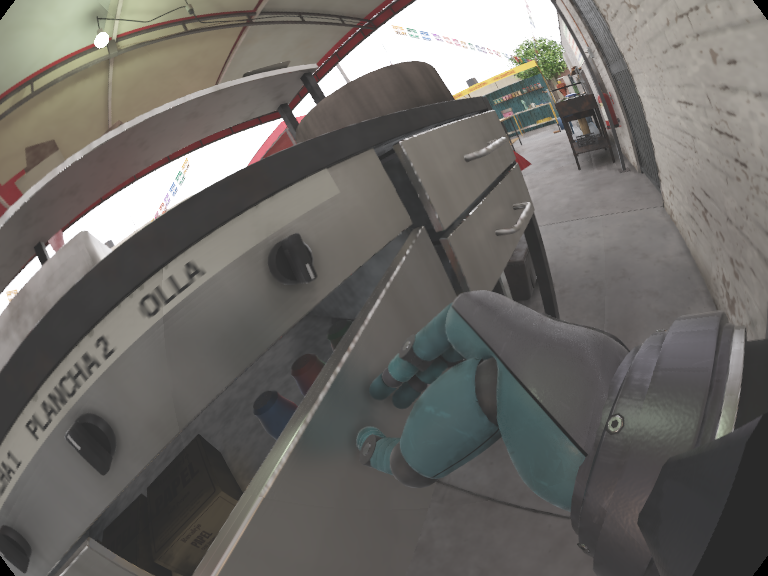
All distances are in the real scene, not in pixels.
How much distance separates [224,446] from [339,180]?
51.1cm

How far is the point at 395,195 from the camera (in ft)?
1.103

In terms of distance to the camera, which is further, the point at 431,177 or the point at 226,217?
the point at 431,177

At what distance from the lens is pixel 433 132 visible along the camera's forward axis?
1.184 ft

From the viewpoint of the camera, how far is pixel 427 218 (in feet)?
1.253

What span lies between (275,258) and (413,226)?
9.32 inches

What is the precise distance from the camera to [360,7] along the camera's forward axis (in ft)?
6.768

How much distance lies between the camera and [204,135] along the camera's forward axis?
77.2 centimetres

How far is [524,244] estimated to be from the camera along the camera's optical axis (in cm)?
134.8

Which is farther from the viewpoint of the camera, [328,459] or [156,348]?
[156,348]

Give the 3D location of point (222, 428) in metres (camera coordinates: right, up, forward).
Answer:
(-0.344, -0.299, 0.481)

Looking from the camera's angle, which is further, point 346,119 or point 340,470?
point 346,119

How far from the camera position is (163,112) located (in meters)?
0.476

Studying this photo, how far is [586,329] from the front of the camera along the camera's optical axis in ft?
0.207

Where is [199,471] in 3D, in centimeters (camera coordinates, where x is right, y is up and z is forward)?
(-27.0, -26.8, 28.8)

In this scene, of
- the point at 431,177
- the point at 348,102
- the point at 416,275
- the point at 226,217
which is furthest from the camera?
the point at 348,102

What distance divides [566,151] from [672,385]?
535.1 cm

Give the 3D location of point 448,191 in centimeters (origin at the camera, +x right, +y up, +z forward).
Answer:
(9.0, 13.5, 37.2)

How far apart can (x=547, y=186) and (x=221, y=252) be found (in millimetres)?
3417

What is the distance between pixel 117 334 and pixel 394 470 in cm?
21.4

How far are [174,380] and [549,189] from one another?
335.6 centimetres

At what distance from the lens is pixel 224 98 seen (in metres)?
0.631

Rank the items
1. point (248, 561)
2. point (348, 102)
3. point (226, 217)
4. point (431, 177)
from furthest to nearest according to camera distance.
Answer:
1. point (348, 102)
2. point (431, 177)
3. point (226, 217)
4. point (248, 561)
